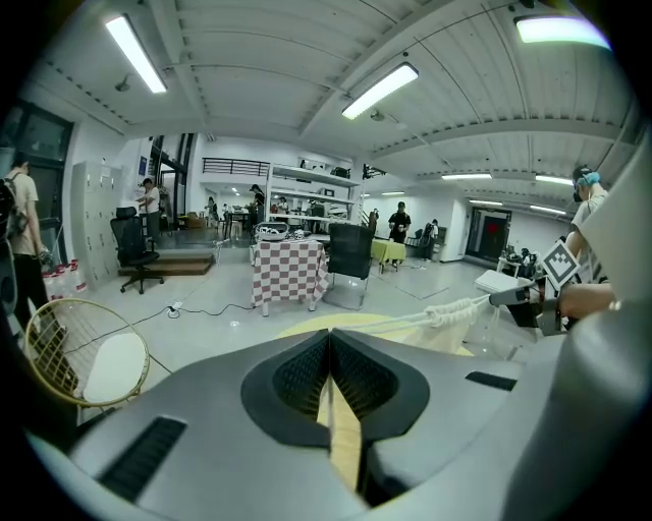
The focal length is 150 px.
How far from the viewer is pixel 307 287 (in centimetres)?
154.1

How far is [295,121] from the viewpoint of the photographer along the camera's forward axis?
2361 mm

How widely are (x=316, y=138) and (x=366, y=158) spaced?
1362 millimetres

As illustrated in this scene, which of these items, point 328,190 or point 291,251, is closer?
point 291,251

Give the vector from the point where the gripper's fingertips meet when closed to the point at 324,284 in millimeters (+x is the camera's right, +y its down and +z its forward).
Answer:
(-30, 222, 1408)

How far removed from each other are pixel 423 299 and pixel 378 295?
74.7 centimetres

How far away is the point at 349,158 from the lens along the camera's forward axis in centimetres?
342.8

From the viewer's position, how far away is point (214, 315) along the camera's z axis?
1.291 meters

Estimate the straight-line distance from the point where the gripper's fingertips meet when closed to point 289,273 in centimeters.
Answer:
137.2

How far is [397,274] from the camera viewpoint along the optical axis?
10.562 feet

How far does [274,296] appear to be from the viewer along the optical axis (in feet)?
4.715

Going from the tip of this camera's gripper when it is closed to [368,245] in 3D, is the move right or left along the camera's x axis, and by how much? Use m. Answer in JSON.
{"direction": "right", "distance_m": 0.431}

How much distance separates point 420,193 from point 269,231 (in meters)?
5.700

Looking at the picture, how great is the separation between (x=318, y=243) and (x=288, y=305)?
812 mm

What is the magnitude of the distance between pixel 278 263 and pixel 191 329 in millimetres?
1032

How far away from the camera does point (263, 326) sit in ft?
4.315

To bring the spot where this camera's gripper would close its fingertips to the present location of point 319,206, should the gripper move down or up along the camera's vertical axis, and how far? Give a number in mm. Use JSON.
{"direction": "up", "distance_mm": 1021}

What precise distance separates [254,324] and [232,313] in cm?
29.3

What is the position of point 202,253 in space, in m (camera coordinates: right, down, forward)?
(-2.403, -0.057, 2.511)

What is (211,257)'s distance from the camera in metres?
2.530

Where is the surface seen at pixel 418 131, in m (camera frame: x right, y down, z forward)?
(1.701, -2.334, 2.143)

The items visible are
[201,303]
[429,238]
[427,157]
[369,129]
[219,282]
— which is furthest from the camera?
[429,238]

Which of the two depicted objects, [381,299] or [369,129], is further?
[369,129]

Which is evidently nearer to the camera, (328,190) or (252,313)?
(252,313)

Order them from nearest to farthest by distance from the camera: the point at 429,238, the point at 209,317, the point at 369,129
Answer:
the point at 209,317 → the point at 369,129 → the point at 429,238

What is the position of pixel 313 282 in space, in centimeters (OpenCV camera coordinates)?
(-13.6, 26.1, 155.1)

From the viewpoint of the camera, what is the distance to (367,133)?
2.621 m
